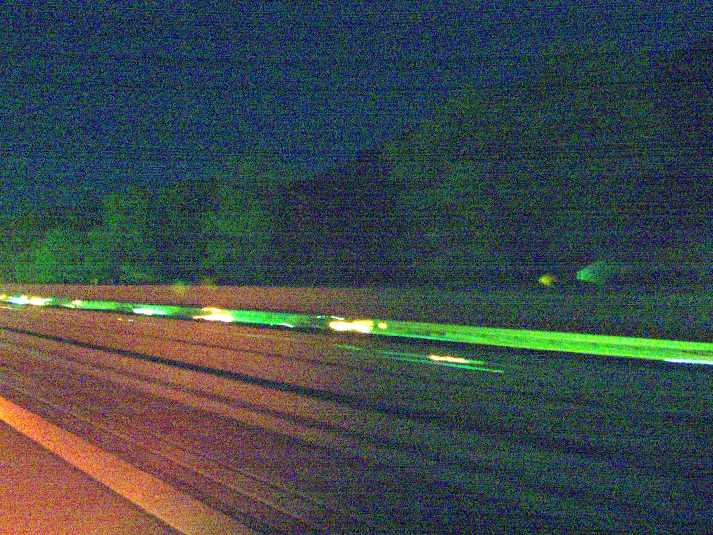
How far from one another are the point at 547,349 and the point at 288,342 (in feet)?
63.5

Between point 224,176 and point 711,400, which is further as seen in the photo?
point 224,176

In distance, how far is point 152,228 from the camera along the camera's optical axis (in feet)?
244

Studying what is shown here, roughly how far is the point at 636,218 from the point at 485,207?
1146 cm

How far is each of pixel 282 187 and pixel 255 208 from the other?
8978 mm

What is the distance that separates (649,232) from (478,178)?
1250cm

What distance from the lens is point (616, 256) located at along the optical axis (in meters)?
39.3

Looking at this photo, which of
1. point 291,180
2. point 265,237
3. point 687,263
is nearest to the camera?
point 265,237

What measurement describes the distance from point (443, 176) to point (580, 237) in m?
11.8

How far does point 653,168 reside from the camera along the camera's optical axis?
126ft

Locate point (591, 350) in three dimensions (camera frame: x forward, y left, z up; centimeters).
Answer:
(221, -104, -36)

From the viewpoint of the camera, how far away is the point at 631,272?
37511 millimetres

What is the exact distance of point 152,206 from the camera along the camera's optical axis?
75.6 meters

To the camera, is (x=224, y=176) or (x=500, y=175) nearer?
(x=500, y=175)

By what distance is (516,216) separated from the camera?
4135cm

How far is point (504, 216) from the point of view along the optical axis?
116ft

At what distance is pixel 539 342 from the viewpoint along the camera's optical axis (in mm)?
2397

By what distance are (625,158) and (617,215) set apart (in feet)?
11.6

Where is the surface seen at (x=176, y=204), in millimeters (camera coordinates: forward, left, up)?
(70487, 26606, 9037)

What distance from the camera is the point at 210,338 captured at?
48.4 ft

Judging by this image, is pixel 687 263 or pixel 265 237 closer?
pixel 265 237

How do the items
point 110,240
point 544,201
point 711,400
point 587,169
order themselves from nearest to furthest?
point 711,400 → point 587,169 → point 544,201 → point 110,240

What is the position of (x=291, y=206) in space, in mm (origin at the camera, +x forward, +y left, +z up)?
(77742, 10503, 9506)
